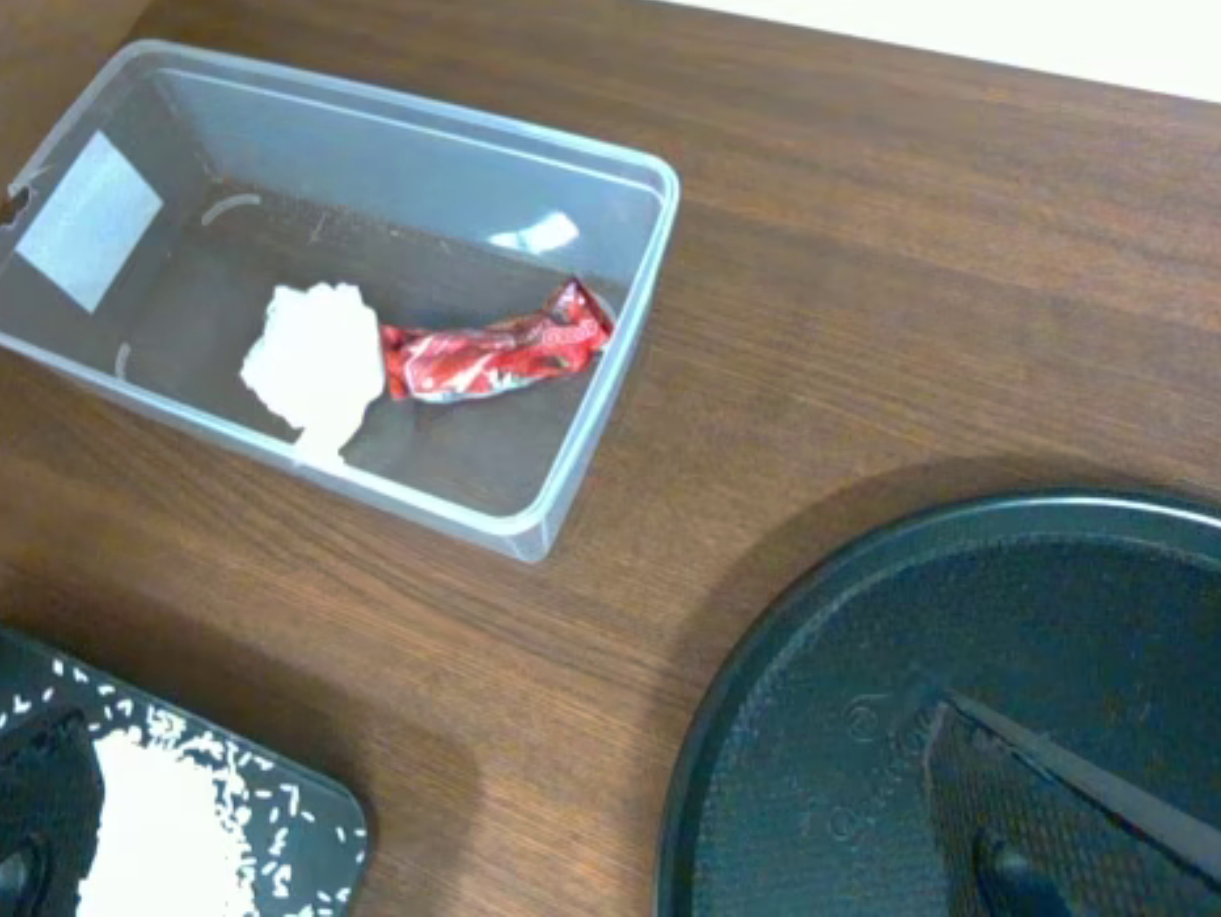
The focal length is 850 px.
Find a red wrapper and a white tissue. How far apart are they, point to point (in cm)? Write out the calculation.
Red wrapper: at (467, 362), depth ≈ 43.2 cm
White tissue: at (315, 375), depth ≈ 44.4 cm
Gap across the image ≈ 8.0 cm
Depth gap = 44.4 - 43.2 = 1.2 cm
Distance = √(gap across the image² + depth gap²) = √(8.0² + 1.2²) = 8.1 cm
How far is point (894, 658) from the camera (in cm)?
37.4
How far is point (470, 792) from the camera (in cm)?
38.0
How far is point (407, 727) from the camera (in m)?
0.394
